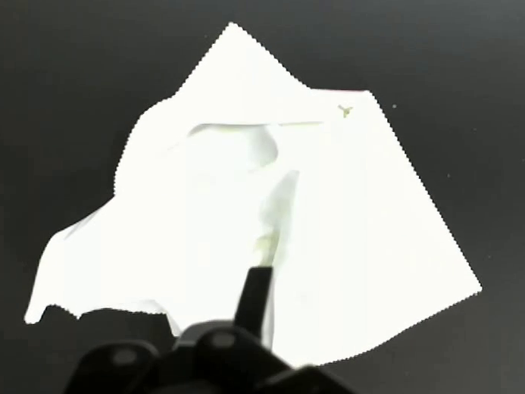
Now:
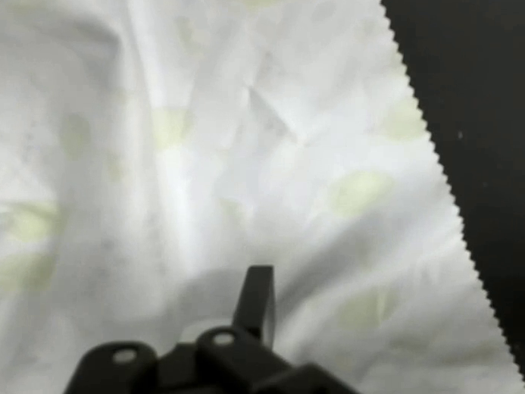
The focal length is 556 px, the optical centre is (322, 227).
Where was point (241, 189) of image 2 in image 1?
[357, 218]
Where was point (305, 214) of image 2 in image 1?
[386, 222]
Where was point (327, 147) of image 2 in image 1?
[391, 193]
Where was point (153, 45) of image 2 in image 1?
[310, 169]
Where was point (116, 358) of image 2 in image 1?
on the gripper
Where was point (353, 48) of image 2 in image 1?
[395, 151]
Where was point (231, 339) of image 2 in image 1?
on the gripper
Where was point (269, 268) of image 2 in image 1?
on the gripper
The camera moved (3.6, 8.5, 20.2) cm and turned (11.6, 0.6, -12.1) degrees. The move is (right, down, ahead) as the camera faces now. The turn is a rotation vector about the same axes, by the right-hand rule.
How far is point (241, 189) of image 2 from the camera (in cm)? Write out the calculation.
Same point in image 1: (357, 218)
Lens distortion: small
Corrected for the turn = (357, 218) rotated by (-11.6, -0.6, 12.1) degrees = (341, 338)
Parallax in y = 338 - 189 = 149 px
Pixels from centre = 338 - 227 = 111 px
Depth = (focal length * move down - pixels from centre * move ahead) / parallax = (556 * 8.5 - 111 * 20.2) / 149 = (4726 - 2242.2) / 149 = 2483.8 / 149 = 16.7 cm
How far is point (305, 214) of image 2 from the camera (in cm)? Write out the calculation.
Same point in image 1: (386, 222)
Lens distortion: small
Corrected for the turn = (386, 222) rotated by (-11.6, -0.6, 12.1) degrees = (369, 348)
Parallax in y = 348 - 214 = 134 px
Pixels from centre = 348 - 227 = 121 px
Depth = (focal length * move down - pixels from centre * move ahead) / parallax = (556 * 8.5 - 121 * 20.2) / 134 = (4726 - 2444.2) / 134 = 2281.8 / 134 = 17.0 cm
